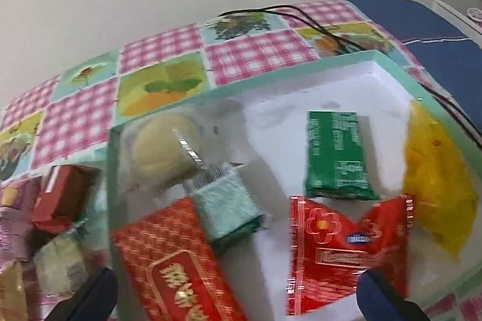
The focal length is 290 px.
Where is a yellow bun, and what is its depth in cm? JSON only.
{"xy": [160, 157], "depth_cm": 20.8}
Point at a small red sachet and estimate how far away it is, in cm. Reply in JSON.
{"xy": [335, 248], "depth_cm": 14.5}
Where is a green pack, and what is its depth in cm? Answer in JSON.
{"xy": [337, 172], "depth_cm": 18.8}
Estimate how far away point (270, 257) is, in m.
0.190
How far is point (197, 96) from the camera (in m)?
0.254
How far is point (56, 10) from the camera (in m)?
0.325
